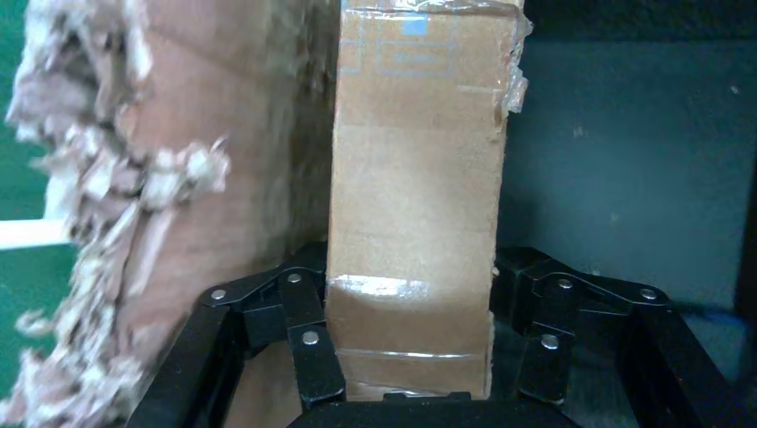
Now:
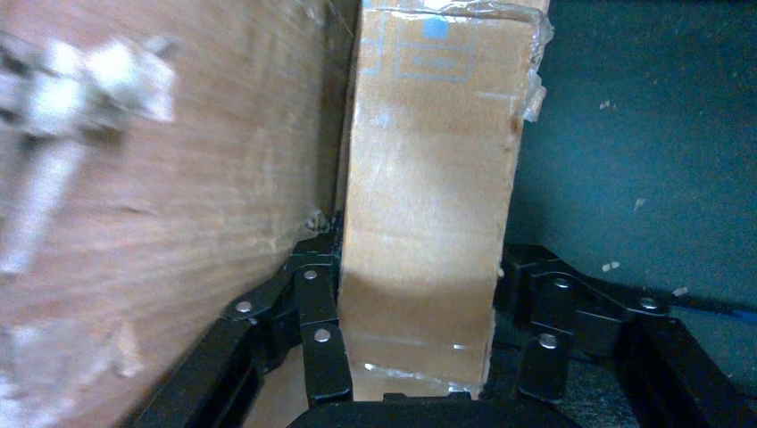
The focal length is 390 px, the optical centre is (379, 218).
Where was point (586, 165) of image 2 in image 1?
[567, 184]
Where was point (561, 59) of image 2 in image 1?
[538, 93]
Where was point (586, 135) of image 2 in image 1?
[565, 158]
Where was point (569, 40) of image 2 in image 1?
[545, 77]
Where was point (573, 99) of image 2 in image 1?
[551, 127]
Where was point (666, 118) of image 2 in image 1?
[632, 141]
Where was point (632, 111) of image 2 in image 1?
[603, 137]
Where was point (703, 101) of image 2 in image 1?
[662, 126]
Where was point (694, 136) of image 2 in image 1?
[657, 156]
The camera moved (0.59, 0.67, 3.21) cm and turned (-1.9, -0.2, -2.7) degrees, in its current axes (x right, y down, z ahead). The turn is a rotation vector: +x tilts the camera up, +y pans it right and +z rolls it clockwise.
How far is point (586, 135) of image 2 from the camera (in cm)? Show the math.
Match in image 1: (565, 158)
Lens distortion: small
Corrected for the turn = (565, 158) rotated by (1.9, 0.2, 2.7) degrees = (571, 154)
Disparity in y = 154 - 135 = 19 px
Pixels from centre = 154 - 218 = -64 px
Depth = (focal length * move down - pixels from centre * move ahead) / disparity = (390 * 0.67 - (-64) * 3.21) / 19 = (261.3 - (-205.44)) / 19 = 466.74 / 19 = 24.6 cm
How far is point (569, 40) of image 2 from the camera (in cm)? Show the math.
Match in image 1: (545, 77)
Lens distortion: small
Corrected for the turn = (545, 77) rotated by (1.9, 0.2, 2.7) degrees = (556, 70)
Disparity in y = 70 - 40 = 30 px
Pixels from centre = 70 - 218 = -148 px
Depth = (focal length * move down - pixels from centre * move ahead) / disparity = (390 * 0.67 - (-148) * 3.21) / 30 = (261.3 - (-475.08)) / 30 = 736.38 / 30 = 24.5 cm
